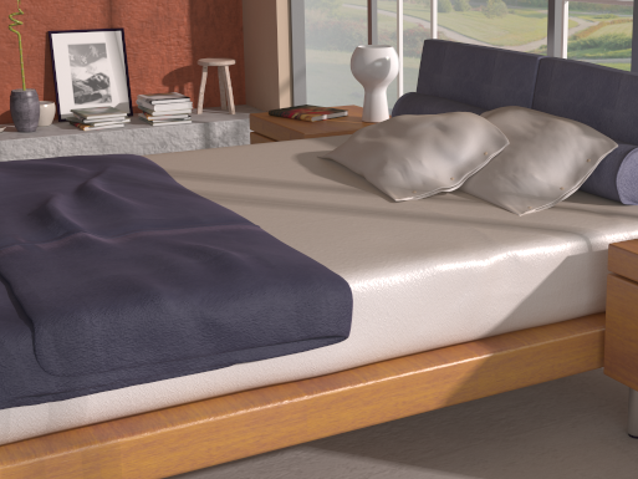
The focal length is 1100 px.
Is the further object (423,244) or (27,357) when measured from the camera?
(423,244)

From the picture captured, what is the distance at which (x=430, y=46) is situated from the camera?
4658mm

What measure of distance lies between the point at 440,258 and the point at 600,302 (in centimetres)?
57

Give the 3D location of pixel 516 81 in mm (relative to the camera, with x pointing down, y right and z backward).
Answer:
(-597, 746, -4101)

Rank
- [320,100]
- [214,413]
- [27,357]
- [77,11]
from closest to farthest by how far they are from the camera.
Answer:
1. [27,357]
2. [214,413]
3. [77,11]
4. [320,100]

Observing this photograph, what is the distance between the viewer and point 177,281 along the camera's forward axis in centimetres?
266

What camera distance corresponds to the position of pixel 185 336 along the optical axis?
8.44 feet

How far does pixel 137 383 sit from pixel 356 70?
2625mm

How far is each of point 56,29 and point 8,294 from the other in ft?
15.0

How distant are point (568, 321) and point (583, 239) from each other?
25 centimetres

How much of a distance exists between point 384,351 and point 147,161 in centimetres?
161

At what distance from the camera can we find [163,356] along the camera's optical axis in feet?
8.41

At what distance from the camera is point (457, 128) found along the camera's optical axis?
3.68 meters

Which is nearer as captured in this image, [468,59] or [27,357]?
[27,357]

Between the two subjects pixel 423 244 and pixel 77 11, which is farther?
pixel 77 11

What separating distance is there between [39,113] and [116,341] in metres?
4.39

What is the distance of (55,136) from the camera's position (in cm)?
649

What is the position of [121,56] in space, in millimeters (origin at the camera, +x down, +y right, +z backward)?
(-1157, -1240, -7085)

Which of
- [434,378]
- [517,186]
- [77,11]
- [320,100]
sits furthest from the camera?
[320,100]

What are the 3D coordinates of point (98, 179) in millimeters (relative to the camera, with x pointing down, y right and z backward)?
(-198, -717, -3709)

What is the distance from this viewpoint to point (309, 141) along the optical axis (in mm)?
4552

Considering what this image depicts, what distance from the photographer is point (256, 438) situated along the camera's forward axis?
2.68 m

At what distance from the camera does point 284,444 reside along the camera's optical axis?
272 centimetres
